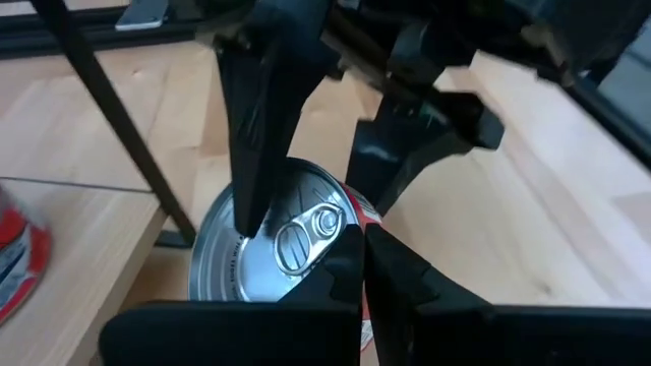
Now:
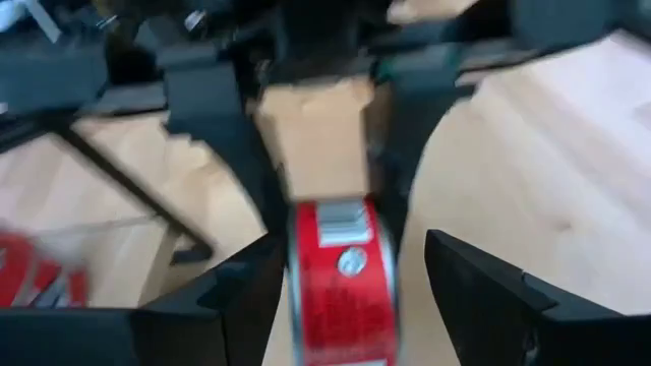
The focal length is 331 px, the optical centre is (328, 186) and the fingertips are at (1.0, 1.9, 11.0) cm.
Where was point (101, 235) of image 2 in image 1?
[74, 191]
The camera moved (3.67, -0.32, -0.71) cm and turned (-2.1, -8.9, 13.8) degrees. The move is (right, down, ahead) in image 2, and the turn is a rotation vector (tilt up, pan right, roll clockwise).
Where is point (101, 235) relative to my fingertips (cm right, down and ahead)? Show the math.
Match in image 1: (74, 191)
Lens distortion: small
Corrected for the turn = (74, 191) rotated by (2.1, 8.9, -13.8) degrees = (154, 228)
Disparity in x = 154 − 101 = 53 px
Pixels from centre = 154 − 328 = -174 px
Depth = (focal length × move right − pixels from centre × move ahead) ÷ disparity = (331 × 3.67 − (-174) × (-0.71)) ÷ 53 = (1214.77 − 123.54) ÷ 53 = 1091.23 ÷ 53 = 20.6 cm
Right of the camera ≈ -14.3 cm
Down from the camera ≈ 3.1 cm
Offset = (right, down, depth) − fingertips = (-14.3, 3.1, 20.6) − (1.0, 1.9, 11.0) = (-15.3, 1.2, 9.6) cm
Would closing now pinch that exact spot? no
